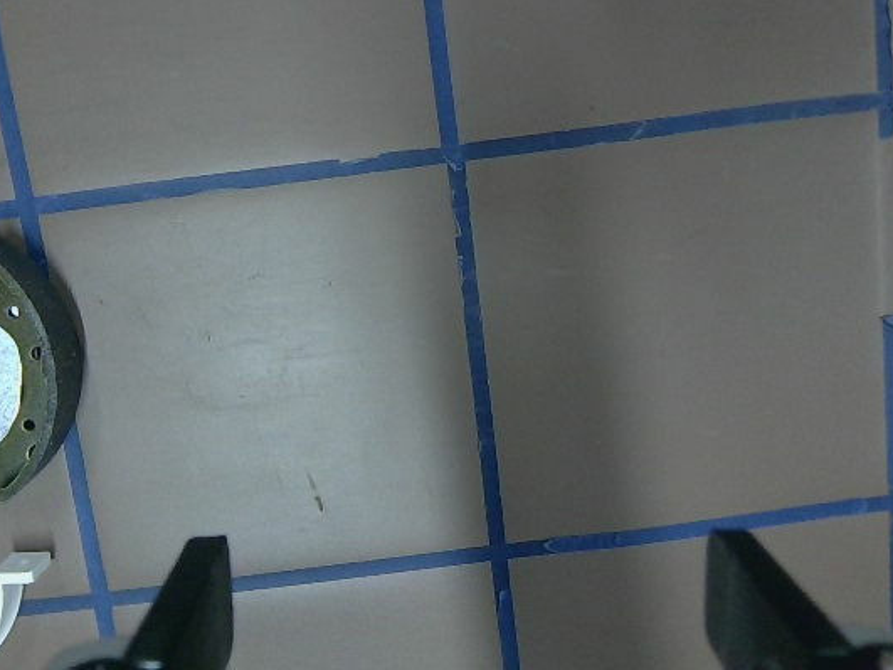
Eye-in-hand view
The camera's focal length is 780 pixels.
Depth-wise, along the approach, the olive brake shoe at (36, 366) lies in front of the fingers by 10.6 in.
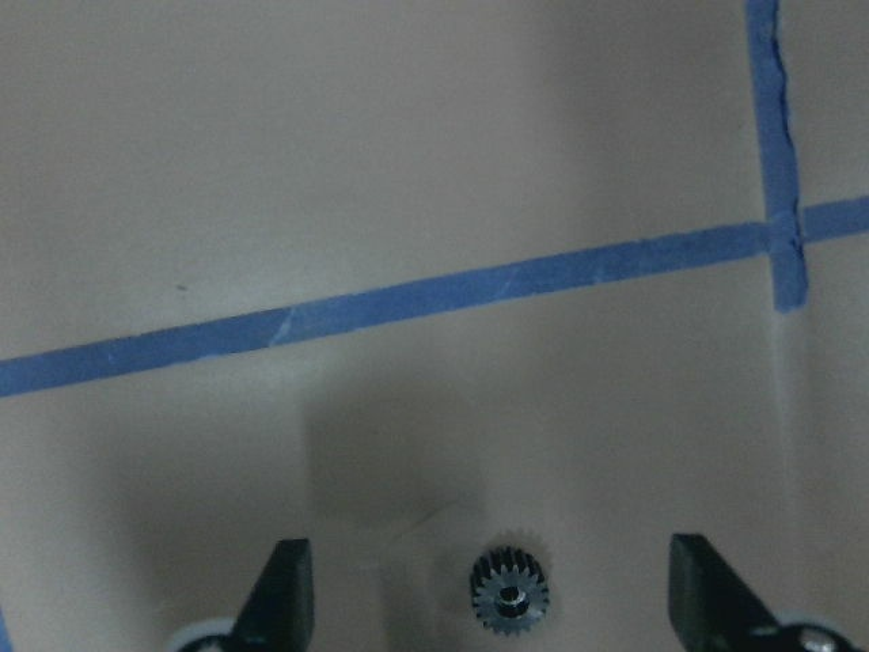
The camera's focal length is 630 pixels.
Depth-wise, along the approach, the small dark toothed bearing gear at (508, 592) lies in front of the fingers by 0.7 in.
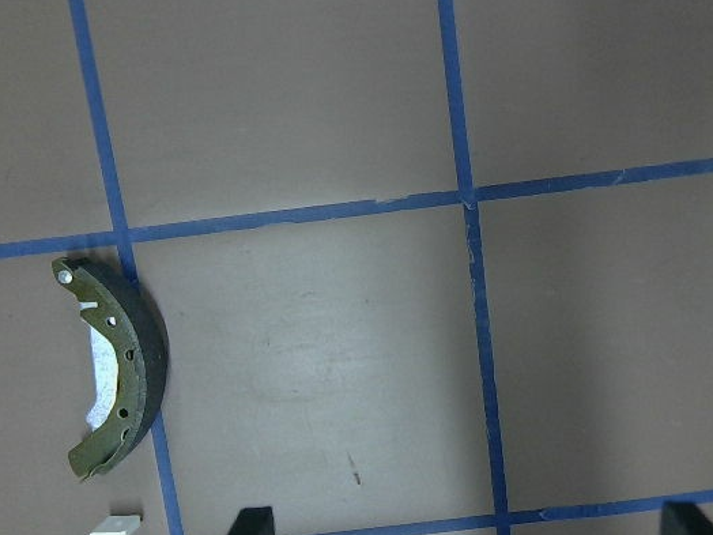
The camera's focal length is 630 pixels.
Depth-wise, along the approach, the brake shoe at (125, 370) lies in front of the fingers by 10.6 in.
